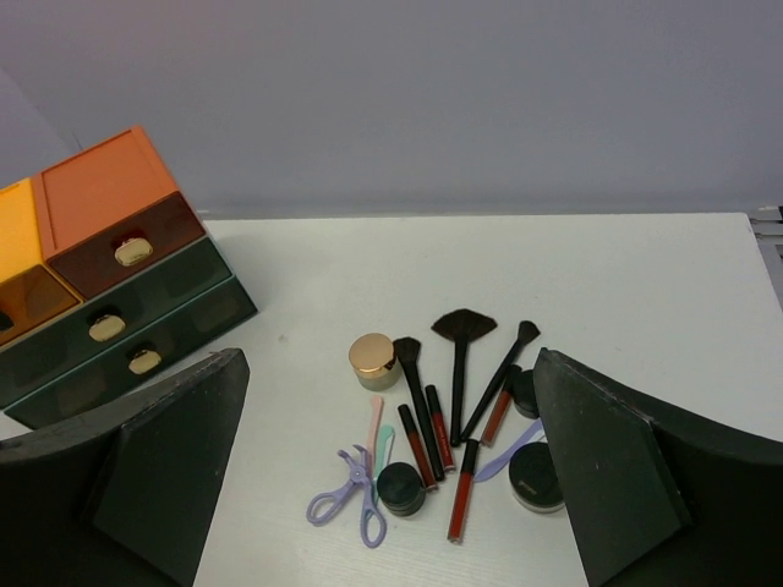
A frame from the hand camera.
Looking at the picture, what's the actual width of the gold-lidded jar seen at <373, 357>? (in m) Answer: About 0.052 meters across.
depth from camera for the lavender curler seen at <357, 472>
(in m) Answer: The camera is 0.526 meters from the lavender curler seen at <357, 472>.
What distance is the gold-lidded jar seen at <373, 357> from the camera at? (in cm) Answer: It's about 57.2 centimeters away.
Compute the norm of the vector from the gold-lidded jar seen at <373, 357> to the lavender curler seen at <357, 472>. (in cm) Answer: Approximately 13.0 centimeters.
